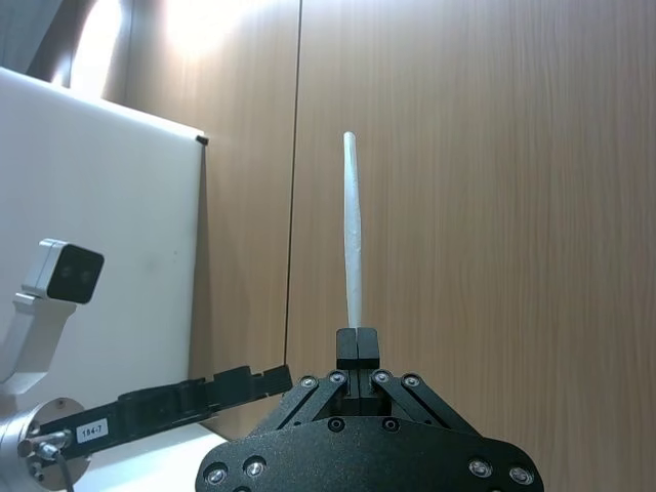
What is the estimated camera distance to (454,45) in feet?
1.719

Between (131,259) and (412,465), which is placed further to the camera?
(131,259)

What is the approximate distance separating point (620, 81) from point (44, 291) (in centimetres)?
53.1

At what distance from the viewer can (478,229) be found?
1.580ft

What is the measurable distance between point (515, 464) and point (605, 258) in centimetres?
36.2

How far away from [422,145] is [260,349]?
48.1 centimetres

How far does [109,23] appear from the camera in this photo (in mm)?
1702

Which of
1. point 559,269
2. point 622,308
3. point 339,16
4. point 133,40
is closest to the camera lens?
point 622,308

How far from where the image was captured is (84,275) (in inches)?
11.96

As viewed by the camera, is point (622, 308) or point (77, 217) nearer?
point (622, 308)

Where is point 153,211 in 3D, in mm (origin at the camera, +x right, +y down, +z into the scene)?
(-390, -76, 886)

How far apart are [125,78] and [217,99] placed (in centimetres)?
76.7

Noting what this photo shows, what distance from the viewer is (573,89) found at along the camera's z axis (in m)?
0.418

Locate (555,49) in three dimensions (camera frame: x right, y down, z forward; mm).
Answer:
(245, -214, 434)

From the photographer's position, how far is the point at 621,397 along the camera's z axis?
1.214ft

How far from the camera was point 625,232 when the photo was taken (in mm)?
376

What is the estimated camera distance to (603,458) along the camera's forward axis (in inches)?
14.83

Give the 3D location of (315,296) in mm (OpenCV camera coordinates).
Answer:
(-25, 85, 675)

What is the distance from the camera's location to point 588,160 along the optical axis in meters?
0.403

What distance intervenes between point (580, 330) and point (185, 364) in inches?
32.25

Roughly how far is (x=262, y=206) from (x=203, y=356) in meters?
0.387

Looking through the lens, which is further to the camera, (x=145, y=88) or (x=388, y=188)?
(x=145, y=88)

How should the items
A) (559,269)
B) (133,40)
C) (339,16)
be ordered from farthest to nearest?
(133,40) → (339,16) → (559,269)
